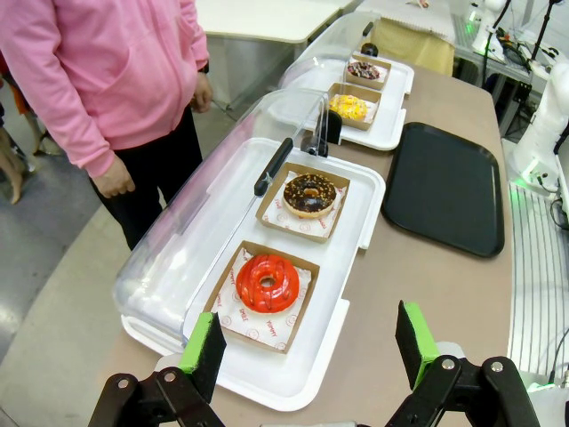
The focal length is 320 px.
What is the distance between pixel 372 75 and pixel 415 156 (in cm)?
29.8

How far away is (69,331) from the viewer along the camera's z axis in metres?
1.298

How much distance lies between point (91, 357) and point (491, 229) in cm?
163.1

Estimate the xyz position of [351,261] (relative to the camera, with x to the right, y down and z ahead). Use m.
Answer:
(0.097, 0.051, 0.505)

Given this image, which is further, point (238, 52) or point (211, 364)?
point (238, 52)

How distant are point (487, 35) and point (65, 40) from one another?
217.1cm

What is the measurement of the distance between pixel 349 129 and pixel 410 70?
0.369m

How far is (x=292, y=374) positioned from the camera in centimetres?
41.4

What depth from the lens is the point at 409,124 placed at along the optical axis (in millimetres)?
724

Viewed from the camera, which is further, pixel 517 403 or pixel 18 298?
pixel 18 298

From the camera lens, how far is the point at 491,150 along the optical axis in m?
0.702

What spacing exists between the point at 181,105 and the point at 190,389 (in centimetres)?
72.2

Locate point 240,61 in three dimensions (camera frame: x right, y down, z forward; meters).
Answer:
(-0.365, -1.215, 2.084)

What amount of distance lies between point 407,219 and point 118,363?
1.820 ft

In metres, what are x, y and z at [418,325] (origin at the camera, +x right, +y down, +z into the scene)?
(0.051, 0.038, 0.119)

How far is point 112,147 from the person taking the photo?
2.062 feet

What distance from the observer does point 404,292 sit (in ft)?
1.620

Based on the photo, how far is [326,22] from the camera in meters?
1.046

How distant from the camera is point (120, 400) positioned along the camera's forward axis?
0.271 feet

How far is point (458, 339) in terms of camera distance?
44.6cm

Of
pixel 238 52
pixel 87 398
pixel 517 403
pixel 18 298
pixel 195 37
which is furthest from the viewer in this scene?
pixel 238 52

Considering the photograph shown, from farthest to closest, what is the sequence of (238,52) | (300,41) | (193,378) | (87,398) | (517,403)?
(238,52) → (87,398) → (300,41) → (193,378) → (517,403)

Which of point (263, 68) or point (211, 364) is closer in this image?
point (211, 364)
